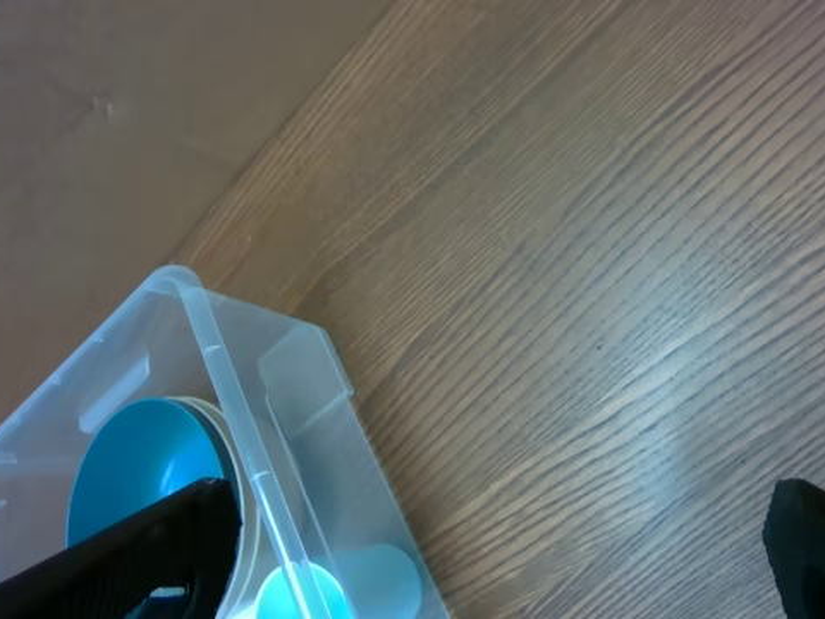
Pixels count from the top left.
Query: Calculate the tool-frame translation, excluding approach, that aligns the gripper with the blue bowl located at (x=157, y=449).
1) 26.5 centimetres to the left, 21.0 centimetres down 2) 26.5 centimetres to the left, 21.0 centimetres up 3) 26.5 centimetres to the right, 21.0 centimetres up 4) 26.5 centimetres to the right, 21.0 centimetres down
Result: 1
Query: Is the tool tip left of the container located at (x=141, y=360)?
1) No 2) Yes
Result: 1
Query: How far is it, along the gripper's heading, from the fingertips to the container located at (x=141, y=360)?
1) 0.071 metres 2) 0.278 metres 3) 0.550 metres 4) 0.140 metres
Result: 2
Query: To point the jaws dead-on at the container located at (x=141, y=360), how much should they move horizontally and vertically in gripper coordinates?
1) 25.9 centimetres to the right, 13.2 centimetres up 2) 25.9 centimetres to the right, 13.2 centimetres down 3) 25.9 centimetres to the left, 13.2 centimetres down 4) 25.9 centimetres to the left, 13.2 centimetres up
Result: 3
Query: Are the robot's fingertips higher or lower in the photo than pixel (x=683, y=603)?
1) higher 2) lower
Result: 1
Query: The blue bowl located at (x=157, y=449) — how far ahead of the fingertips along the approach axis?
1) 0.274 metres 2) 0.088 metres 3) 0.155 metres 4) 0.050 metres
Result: 1
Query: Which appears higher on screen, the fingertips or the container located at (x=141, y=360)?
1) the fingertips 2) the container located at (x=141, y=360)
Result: 2
